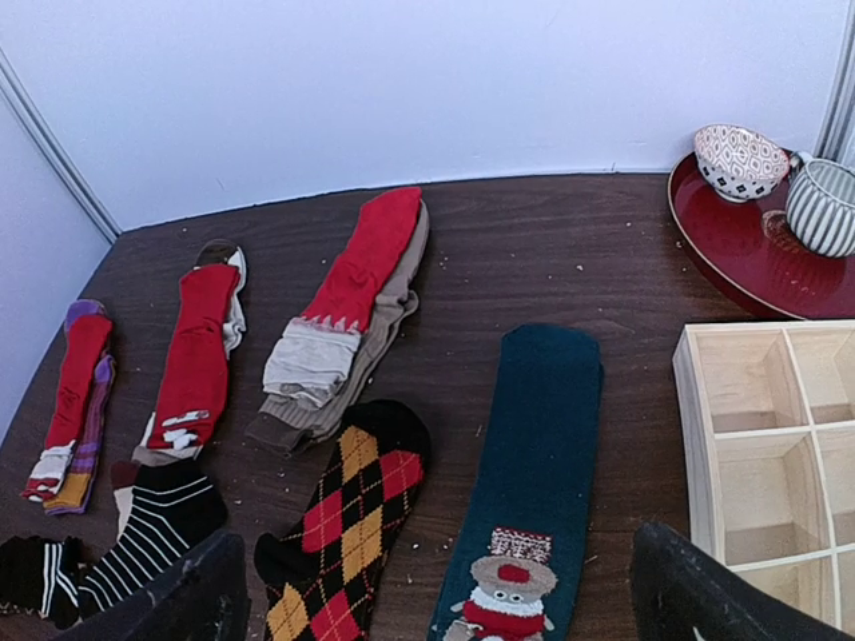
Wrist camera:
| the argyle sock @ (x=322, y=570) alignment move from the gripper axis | 3 inches to the left, then 8 inches down. |
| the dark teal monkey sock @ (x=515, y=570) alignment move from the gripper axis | 2 inches to the right, then 7 inches down. |
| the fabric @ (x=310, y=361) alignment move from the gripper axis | 4 inches to the left, then 4 inches down. |
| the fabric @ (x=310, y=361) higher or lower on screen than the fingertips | Higher. |
